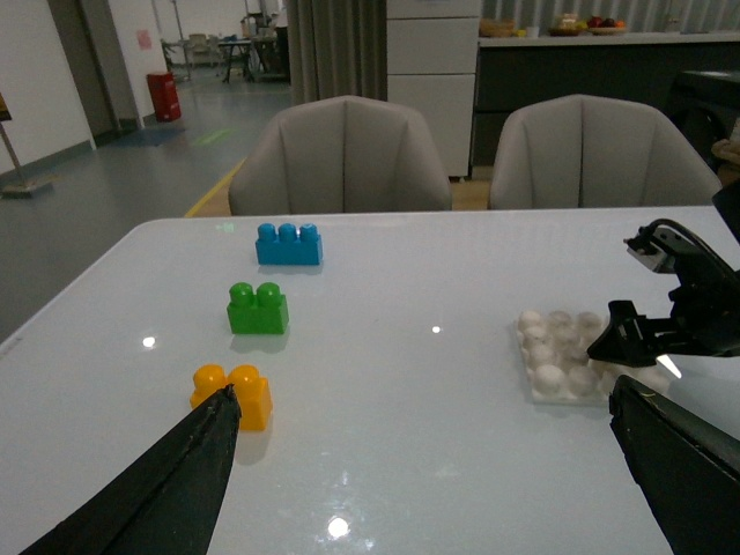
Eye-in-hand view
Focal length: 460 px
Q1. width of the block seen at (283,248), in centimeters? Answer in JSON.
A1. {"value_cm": 6.3}

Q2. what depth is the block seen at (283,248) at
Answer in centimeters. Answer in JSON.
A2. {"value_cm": 70.7}

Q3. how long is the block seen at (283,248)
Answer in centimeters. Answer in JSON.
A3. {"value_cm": 10.1}

